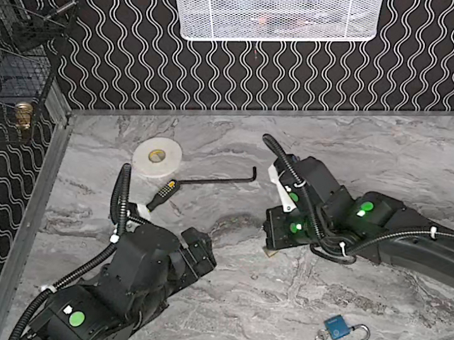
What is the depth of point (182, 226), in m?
1.01
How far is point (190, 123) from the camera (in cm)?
120.2
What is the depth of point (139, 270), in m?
0.52
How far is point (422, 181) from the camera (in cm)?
109.3
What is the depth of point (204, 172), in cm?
110.3
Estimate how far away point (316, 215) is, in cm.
62.4
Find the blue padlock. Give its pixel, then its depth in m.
(337, 327), 0.868 m
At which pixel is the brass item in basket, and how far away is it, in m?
(24, 110), 0.821 m
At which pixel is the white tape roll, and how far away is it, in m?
(155, 157), 1.131 m
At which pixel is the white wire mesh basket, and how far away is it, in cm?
(275, 0), 61.5 cm
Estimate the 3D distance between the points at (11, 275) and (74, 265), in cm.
15.2
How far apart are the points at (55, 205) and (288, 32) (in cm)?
63.3
